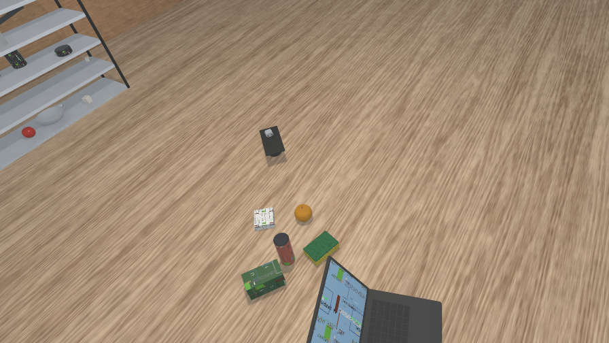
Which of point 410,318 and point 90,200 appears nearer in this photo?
point 410,318

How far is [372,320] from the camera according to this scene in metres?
1.060

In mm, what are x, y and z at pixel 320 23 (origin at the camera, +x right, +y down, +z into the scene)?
(118, -1092, 2611)

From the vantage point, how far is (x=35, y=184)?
1775 mm

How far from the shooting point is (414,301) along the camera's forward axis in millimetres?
1082

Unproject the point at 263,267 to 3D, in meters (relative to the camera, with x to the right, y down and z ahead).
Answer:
(-0.137, 0.318, 1.177)

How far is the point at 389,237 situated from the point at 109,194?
50.15 inches

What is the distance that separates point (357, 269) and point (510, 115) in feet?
3.457

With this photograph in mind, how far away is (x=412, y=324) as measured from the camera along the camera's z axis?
1036 millimetres

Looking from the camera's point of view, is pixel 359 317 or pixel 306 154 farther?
pixel 306 154

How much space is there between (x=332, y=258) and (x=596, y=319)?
29.58 inches

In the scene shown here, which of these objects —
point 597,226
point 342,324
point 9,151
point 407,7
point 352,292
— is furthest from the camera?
point 407,7

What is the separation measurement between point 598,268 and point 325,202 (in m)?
0.898

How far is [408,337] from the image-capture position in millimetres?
1015

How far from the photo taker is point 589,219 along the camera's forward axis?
120.1cm

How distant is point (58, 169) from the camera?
6.020 ft

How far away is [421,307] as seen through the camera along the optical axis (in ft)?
3.503
